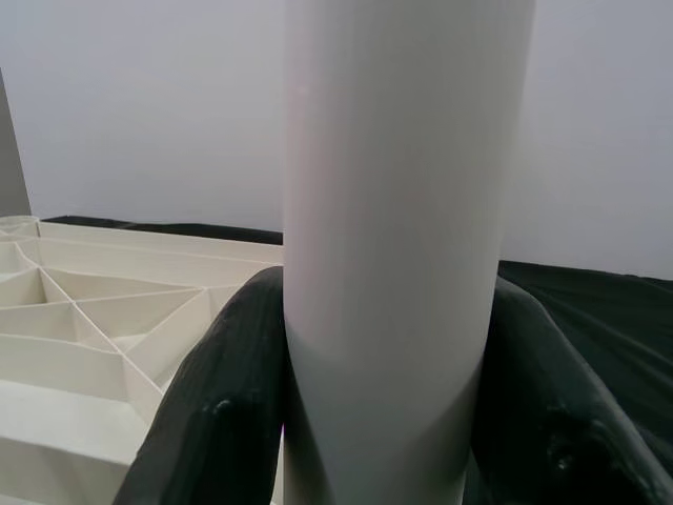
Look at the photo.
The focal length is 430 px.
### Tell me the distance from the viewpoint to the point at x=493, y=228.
Approx. 6.2 centimetres

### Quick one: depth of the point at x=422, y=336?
Approx. 6.0 centimetres

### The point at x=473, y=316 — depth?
Approx. 6.3 centimetres

